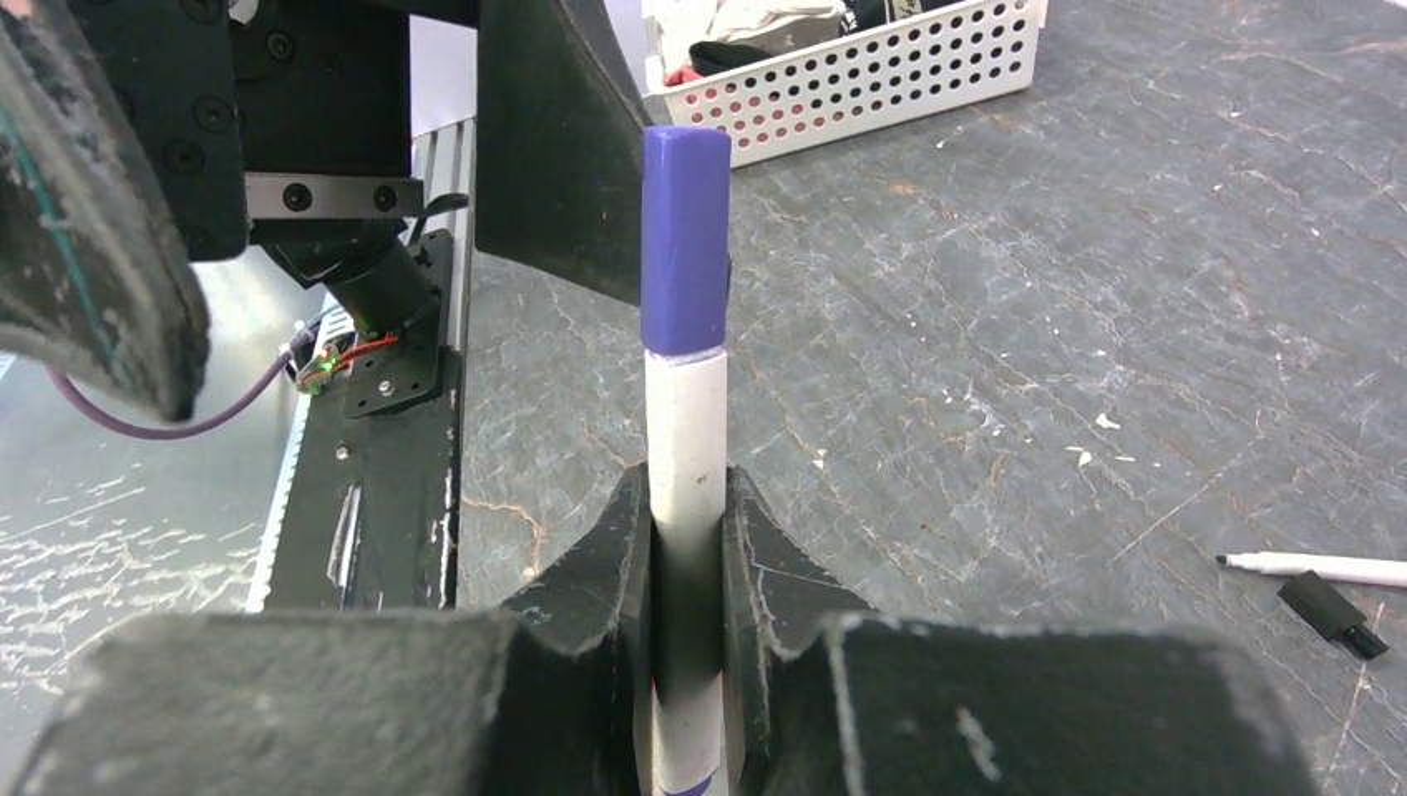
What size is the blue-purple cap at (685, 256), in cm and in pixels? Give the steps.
True size ≈ 3.0 cm
Endpoints: (684, 354), (687, 128)
Apparent size = √((687 - 684)² + (354 - 128)²) = 226 px
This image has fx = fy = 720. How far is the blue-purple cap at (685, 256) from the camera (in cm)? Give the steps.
Distance from the camera = focal length · true size / apparent size = 720 · 3.0 / 226 = 9.6 cm
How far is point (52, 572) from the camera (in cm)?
47.7
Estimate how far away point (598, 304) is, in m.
0.51
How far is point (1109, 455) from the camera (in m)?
0.34
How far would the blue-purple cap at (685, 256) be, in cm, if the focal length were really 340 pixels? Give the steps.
Distance from the camera = focal length · true size / apparent size = 340 · 3.0 / 226 = 4.5 cm
